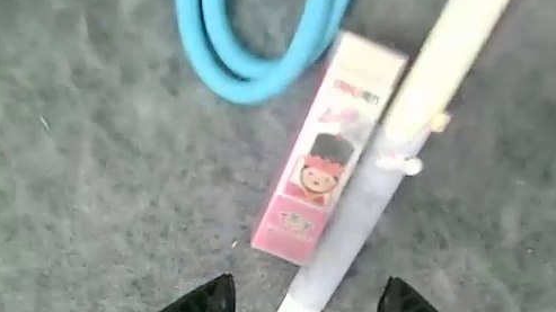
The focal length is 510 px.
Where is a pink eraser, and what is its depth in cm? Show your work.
Position in the image: (360, 80)
Endpoints: (282, 257), (374, 43)
Span in the image = sqrt((374 - 282)**2 + (257 - 43)**2) = 233 px
Physical span ~ 5.8 cm
Distance from the camera = focal length * physical span / span in the image = 510 * 5.8 / 233 = 12.7 cm
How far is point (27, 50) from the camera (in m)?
0.131
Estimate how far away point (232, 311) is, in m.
0.126
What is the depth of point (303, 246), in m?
0.135
